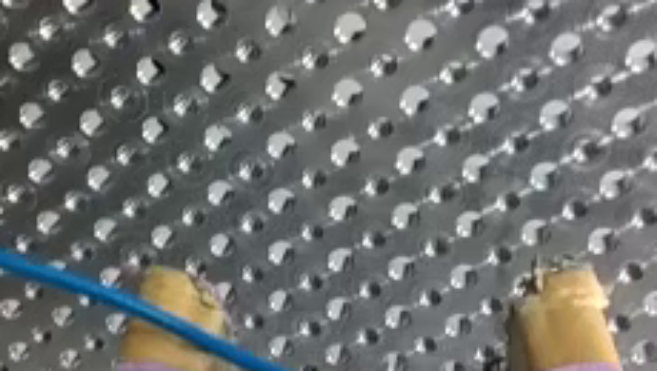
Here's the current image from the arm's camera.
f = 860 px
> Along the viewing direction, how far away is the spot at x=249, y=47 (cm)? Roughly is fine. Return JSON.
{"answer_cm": 25}
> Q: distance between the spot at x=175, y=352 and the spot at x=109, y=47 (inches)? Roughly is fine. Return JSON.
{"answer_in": 6}
